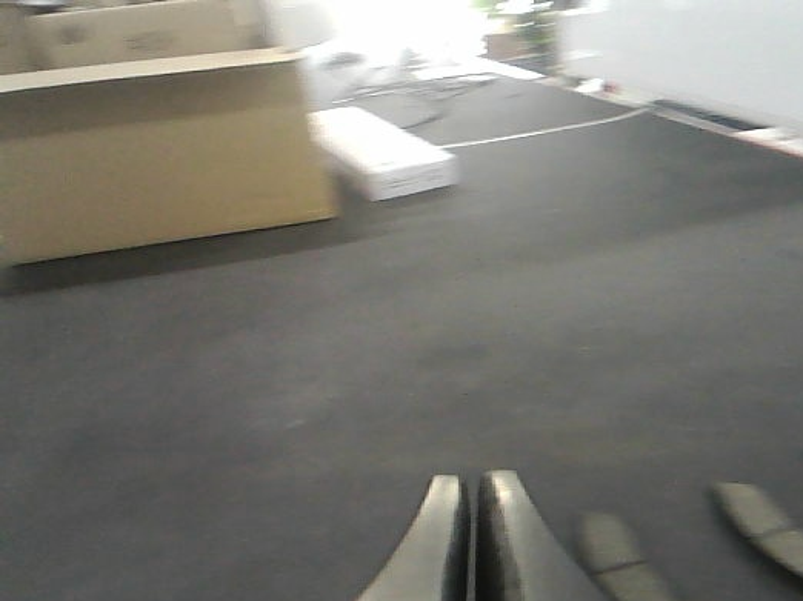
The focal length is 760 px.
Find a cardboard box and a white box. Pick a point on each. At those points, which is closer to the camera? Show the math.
Cardboard box: pixel (186, 146), depth: about 105.3 cm
White box: pixel (388, 162), depth: about 125.1 cm
Depths: 105.3 < 125.1
Closer: cardboard box
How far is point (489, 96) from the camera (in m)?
1.964
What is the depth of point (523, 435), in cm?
60.7
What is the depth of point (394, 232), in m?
1.078
